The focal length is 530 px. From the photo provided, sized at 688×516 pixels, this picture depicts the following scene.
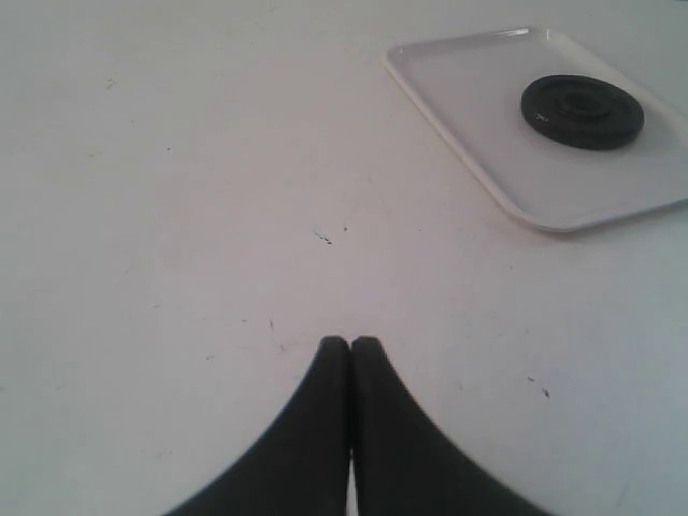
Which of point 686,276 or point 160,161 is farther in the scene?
point 160,161

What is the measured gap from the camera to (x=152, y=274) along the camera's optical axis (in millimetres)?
293

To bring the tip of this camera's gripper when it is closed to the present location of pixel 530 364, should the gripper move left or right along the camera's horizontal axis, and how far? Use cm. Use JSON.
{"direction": "right", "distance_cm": 9.1}

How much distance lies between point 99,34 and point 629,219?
49.3cm

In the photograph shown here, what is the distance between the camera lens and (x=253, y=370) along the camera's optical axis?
9.90 inches

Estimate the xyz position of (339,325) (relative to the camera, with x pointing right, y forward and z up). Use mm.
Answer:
(-2, 273, -47)

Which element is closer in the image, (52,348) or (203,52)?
(52,348)

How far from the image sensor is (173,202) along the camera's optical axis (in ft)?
1.109

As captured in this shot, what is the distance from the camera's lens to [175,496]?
8.28 inches

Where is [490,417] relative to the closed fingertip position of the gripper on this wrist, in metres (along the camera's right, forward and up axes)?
(0.065, 0.120, -0.051)

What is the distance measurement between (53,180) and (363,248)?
21.0 centimetres

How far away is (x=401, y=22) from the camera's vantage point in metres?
0.569

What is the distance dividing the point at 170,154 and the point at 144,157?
17 mm

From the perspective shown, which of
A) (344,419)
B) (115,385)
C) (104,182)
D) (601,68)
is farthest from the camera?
(601,68)

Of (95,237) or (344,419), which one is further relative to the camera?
(95,237)

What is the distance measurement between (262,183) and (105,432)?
0.596 feet

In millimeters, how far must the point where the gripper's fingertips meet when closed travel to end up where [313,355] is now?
143

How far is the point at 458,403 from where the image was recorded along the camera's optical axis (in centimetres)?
24.4

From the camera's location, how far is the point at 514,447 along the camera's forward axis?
0.755ft

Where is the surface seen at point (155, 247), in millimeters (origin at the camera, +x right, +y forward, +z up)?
(-108, 308, -8)

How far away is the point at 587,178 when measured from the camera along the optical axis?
0.374m

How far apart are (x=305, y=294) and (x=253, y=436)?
8.2cm

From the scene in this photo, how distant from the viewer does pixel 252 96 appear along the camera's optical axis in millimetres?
443

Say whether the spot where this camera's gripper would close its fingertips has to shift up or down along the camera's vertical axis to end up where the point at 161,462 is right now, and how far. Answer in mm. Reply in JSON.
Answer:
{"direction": "down", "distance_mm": 62}

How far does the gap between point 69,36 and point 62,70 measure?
0.247 ft

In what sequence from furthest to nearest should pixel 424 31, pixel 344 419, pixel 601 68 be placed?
pixel 424 31
pixel 601 68
pixel 344 419

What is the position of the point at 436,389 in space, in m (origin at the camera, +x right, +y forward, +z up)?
(0.044, 0.249, -0.073)
